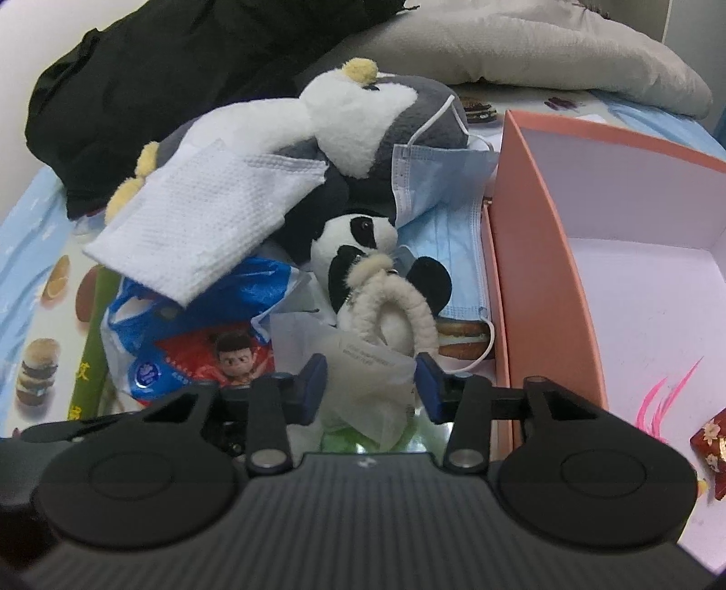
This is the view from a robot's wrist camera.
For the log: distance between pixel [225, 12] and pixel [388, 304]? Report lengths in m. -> It comes to 0.407 meters.
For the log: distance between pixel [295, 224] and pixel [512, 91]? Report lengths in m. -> It comes to 0.423 meters.
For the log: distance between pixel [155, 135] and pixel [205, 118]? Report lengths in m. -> It comes to 0.151 meters.
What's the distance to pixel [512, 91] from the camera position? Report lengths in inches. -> Roughly 17.1 inches.
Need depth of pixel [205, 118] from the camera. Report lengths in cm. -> 24.5 centimeters or so.
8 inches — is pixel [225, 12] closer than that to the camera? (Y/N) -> N
